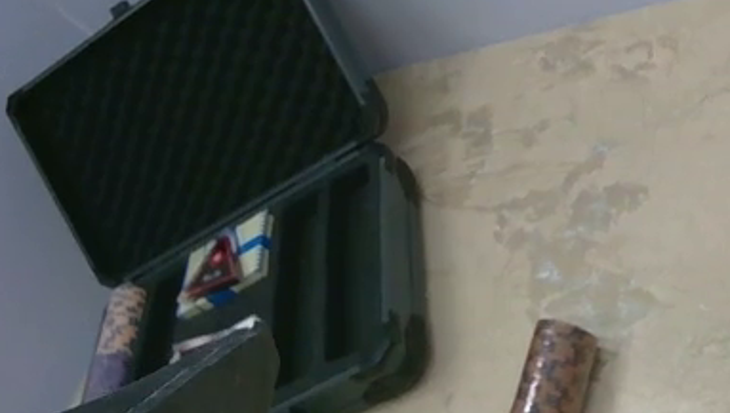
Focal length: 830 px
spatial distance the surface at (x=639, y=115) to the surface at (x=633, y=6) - 11.6 cm
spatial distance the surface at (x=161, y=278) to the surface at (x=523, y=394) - 42.1 cm
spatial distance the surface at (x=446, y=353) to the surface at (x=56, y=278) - 48.2 cm
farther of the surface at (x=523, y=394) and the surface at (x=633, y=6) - The surface at (x=633, y=6)
